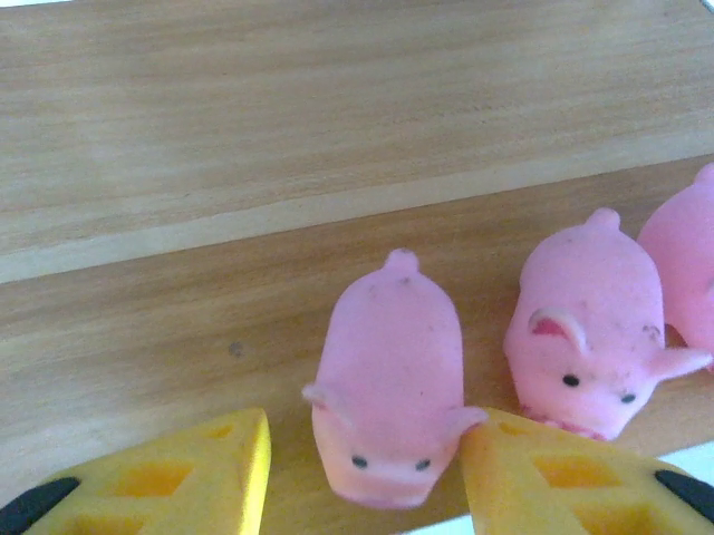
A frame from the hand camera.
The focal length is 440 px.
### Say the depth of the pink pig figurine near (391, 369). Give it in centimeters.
Looks like 7.9 cm.

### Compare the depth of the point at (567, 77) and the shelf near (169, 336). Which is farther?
The point at (567, 77), it's more distant.

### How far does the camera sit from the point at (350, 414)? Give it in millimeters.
Maybe 76 mm.

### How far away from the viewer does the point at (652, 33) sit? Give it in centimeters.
That's 17.2 cm.

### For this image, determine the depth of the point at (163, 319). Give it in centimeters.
The point at (163, 319) sits about 11.0 cm away.

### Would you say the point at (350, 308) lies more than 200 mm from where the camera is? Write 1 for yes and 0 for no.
0

